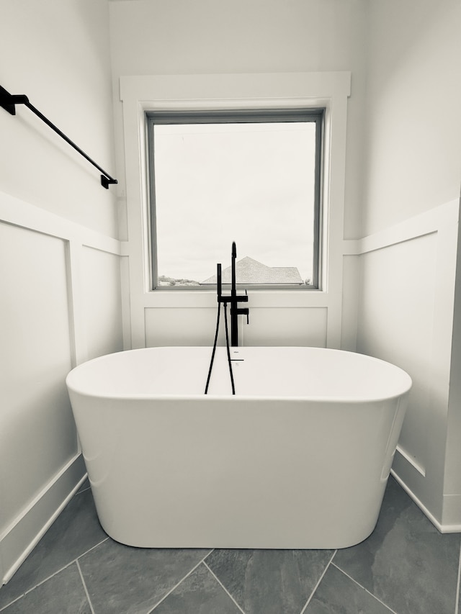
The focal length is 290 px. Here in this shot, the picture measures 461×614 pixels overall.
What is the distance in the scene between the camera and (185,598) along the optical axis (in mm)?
792

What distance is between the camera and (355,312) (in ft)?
5.65

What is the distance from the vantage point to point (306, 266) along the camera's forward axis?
6.18ft

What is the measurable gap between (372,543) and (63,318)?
1.38 m

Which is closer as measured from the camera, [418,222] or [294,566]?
[294,566]

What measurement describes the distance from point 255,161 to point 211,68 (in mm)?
530

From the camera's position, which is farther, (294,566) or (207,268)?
(207,268)

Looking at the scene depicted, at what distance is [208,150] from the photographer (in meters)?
1.83

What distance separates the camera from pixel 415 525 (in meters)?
1.04

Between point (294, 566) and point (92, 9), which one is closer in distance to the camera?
point (294, 566)

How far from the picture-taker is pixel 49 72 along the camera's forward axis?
3.63ft

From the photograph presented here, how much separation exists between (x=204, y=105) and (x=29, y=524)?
205 cm

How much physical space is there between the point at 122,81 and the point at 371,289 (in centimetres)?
177

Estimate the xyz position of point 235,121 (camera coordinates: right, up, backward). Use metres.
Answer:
(0.03, 1.14, -1.77)

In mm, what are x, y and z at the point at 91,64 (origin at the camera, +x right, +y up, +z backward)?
(-679, 1188, -1419)

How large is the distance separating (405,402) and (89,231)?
1.44 m

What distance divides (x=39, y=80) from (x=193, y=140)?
92cm

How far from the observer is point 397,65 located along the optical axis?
4.24 feet

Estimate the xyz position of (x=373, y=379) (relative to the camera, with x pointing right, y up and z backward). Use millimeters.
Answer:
(613, -312, -1242)

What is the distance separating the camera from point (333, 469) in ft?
2.87

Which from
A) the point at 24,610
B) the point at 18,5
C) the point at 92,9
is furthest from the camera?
the point at 92,9

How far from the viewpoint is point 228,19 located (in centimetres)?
156

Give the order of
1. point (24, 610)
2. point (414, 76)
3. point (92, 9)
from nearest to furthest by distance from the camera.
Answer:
1. point (24, 610)
2. point (414, 76)
3. point (92, 9)
